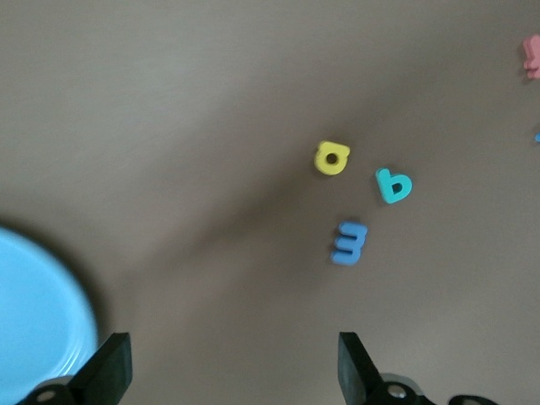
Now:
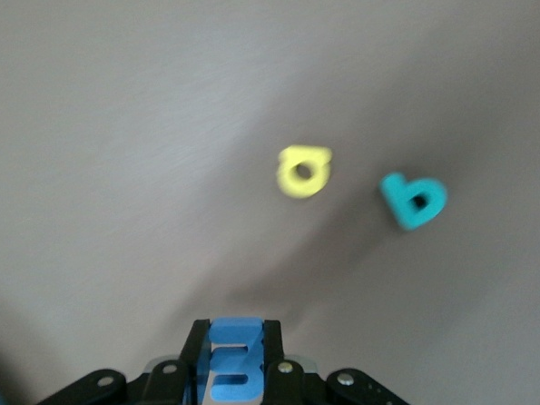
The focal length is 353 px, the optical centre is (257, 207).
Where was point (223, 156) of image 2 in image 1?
[282, 141]
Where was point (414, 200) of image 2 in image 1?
[393, 186]
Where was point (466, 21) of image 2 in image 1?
[440, 82]
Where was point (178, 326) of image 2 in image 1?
[230, 253]
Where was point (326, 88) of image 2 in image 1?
[354, 108]
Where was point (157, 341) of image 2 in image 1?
[213, 263]
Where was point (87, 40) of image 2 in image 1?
[203, 45]
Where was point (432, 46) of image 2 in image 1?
[419, 93]
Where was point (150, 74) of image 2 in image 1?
[243, 78]
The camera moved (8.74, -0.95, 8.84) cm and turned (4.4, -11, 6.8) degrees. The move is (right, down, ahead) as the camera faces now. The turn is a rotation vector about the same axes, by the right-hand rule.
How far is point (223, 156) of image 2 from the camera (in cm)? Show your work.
Match in image 1: (282, 141)
Lens distortion: small
Corrected for the turn = (282, 141) rotated by (-4.4, 11, -6.8) degrees = (344, 161)
Disparity in x = 344 - 223 = 121 px
Pixels from centre = 344 - 257 = 87 px
Depth = (focal length × move right - pixels from centre × move ahead) / disparity = (353 × 8.74 - 87 × 8.84) / 121 = (3085.22 - 769.08) / 121 = 2316.14 / 121 = 19.1 cm
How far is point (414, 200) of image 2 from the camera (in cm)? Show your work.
Match in image 1: (393, 186)
Lens distortion: small
Corrected for the turn = (393, 186) rotated by (-4.4, 11, -6.8) degrees = (475, 191)
Disparity in x = 475 - 414 = 61 px
Pixels from centre = 475 - 257 = 218 px
Depth = (focal length × move right - pixels from centre × move ahead) / disparity = (353 × 8.74 - 218 × 8.84) / 61 = (3085.22 - 1927.12) / 61 = 1158.1 / 61 = 19.0 cm
